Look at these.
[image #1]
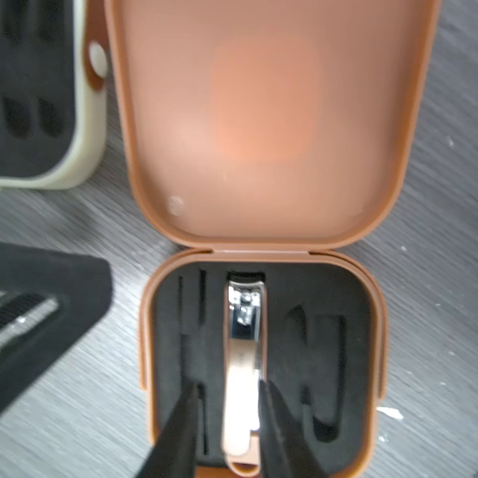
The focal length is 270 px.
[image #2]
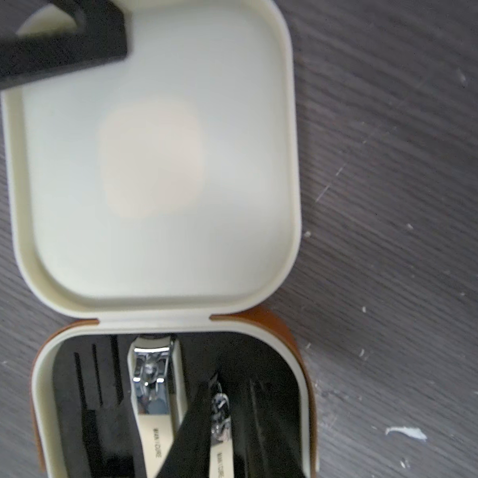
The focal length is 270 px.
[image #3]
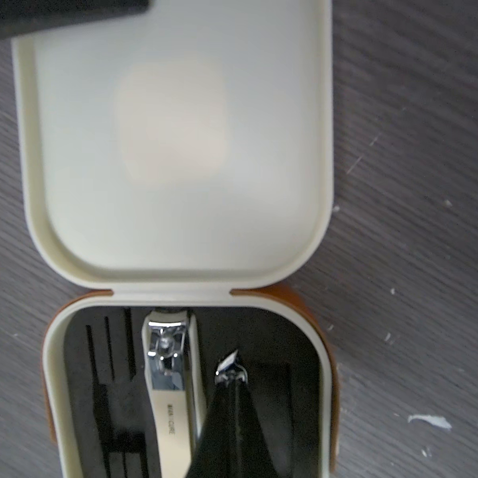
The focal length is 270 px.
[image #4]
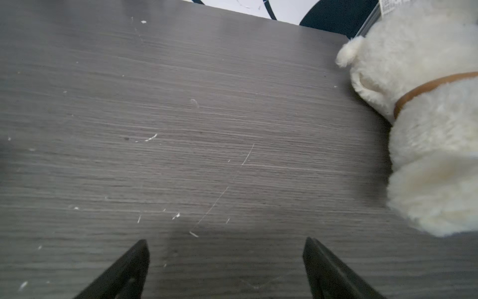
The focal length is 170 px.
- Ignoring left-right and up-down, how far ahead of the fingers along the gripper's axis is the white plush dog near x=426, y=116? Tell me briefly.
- 2.9 in forward.
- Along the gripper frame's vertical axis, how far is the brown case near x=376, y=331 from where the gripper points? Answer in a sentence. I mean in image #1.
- It's 0.3 in up.
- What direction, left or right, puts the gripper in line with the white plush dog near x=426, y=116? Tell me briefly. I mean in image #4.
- Looks like right.
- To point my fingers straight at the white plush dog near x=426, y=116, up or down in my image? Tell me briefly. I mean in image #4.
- Up, as the camera sees it.
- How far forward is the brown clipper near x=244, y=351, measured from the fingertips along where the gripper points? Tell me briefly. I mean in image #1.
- 0.8 in from the fingertips.
